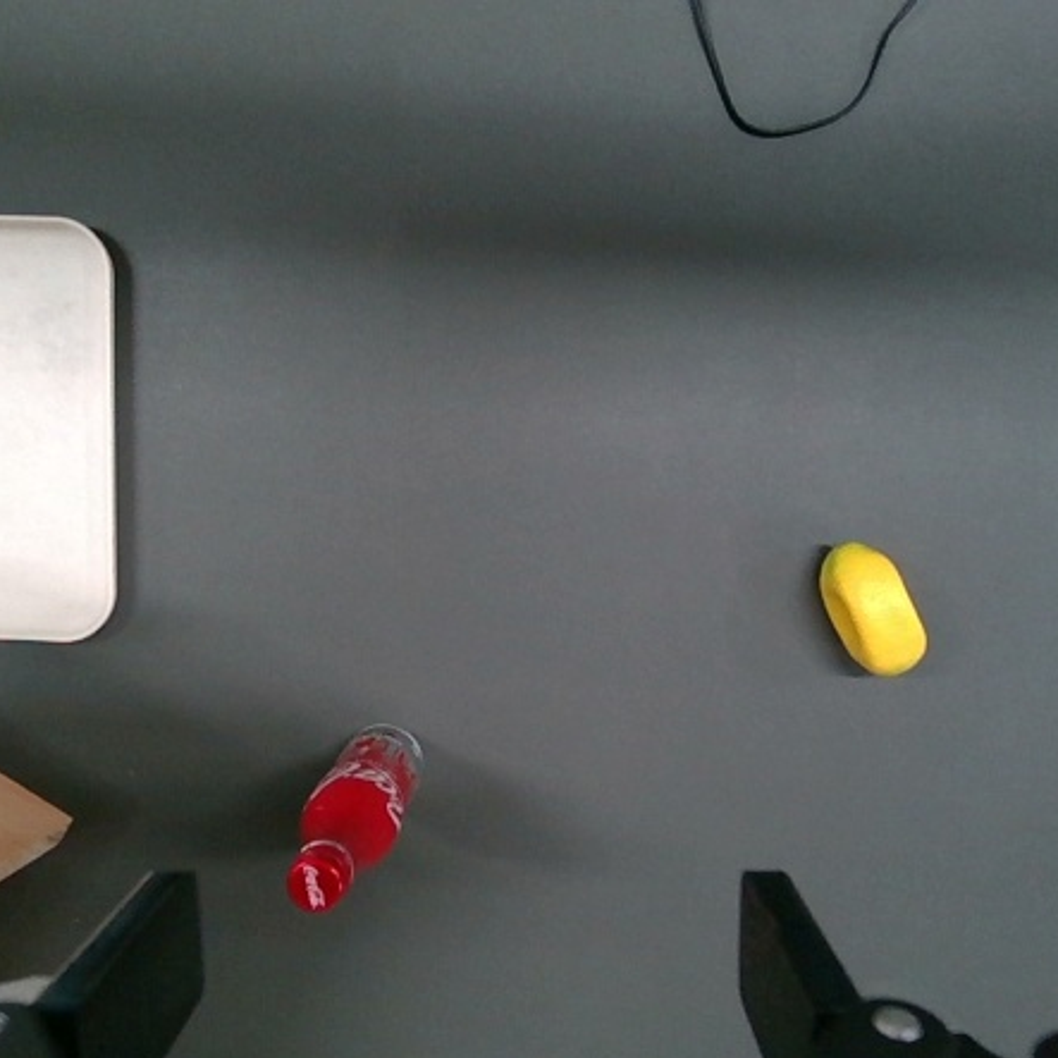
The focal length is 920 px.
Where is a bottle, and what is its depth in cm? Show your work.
Location: (352, 820)
Opposite edges: (304, 803), (396, 836)
Size in the image = √((396 - 304)² + (836 - 803)²) = 98 px
True size ≈ 5.2 cm
Distance from the camera = focal length × true size / size in the image = 920 × 5.2 / 98 = 48.8 cm
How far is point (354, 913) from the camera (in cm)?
62.4
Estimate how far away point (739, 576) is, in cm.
59.4
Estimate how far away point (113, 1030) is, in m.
0.114
